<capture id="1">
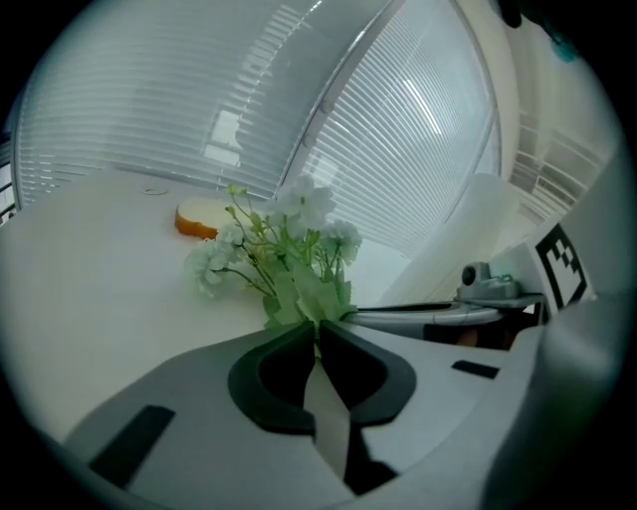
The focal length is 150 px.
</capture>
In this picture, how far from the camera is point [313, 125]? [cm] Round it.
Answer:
30 centimeters
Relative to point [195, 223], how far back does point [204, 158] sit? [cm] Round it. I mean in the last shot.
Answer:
8 centimeters
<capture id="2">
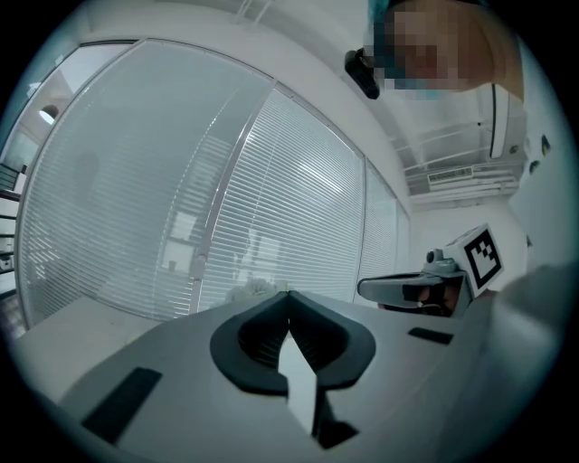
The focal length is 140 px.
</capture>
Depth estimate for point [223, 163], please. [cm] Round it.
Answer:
53 centimeters
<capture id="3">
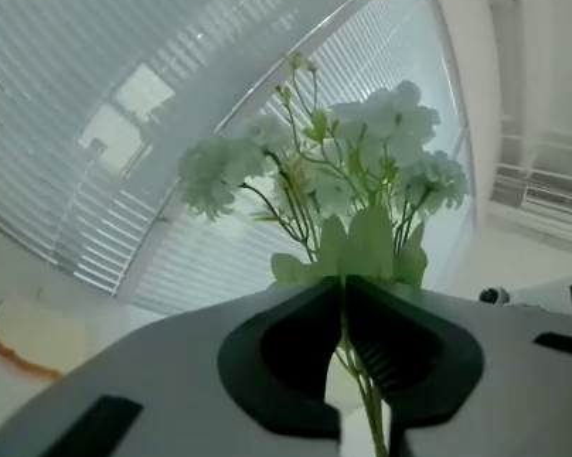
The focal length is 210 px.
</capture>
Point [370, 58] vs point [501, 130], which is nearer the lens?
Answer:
point [370, 58]
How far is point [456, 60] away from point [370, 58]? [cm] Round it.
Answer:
82 centimeters
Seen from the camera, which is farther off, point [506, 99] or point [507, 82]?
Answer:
point [506, 99]
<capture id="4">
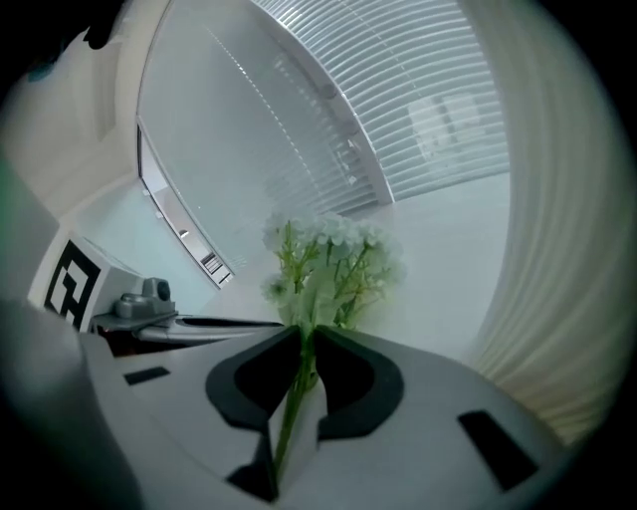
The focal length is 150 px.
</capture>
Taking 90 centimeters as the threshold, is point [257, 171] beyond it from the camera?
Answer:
no
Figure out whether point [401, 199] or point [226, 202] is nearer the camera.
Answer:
point [401, 199]
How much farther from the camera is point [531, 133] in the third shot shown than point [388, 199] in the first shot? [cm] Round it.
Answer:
74 centimeters
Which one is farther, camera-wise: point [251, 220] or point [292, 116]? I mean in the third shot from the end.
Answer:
point [292, 116]
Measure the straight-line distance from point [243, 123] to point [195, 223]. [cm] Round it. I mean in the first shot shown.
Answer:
25 centimeters
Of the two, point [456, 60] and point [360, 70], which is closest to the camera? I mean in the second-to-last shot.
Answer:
point [360, 70]
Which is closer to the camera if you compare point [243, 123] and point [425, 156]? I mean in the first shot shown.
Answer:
point [243, 123]
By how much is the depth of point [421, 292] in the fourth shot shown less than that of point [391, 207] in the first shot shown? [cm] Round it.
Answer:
46 centimeters
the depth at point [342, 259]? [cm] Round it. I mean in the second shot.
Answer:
94 centimeters
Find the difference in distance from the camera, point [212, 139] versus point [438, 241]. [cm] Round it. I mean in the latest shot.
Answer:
26 centimeters
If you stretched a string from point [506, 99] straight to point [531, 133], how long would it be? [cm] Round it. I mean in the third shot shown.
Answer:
58 centimeters
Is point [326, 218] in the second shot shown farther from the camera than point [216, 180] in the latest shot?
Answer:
yes
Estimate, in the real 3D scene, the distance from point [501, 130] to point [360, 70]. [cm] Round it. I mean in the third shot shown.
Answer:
291 centimeters
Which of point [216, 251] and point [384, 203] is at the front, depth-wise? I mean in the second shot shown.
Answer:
point [216, 251]
